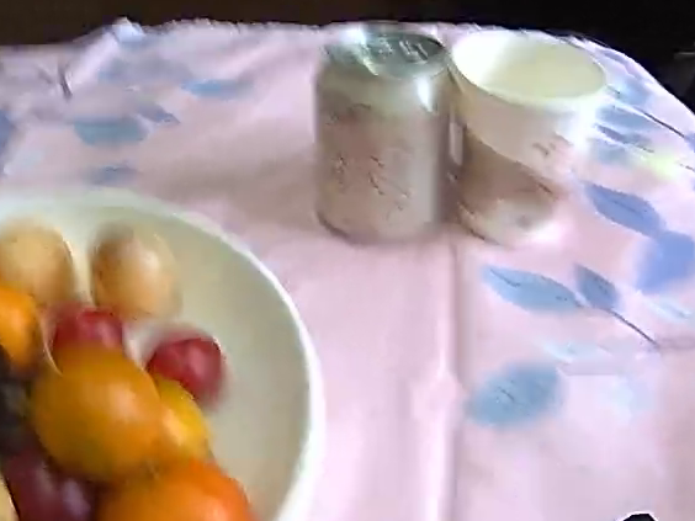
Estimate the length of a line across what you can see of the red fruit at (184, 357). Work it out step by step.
True size ≈ 2.7 cm
Opposite edges: (159, 342), (223, 381)
Apparent size = sqrt((223 - 159)^2 + (381 - 342)^2) = 75 px
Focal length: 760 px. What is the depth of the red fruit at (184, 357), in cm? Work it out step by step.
Depth = focal length * true size / apparent size = 760 * 2.7 / 75 = 27.4 cm
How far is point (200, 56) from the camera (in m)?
0.512
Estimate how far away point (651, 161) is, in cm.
39.5
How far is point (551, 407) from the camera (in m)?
0.281
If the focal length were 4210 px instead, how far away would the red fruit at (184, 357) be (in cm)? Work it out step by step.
Depth = focal length * true size / apparent size = 4210 * 2.7 / 75 = 151.6 cm
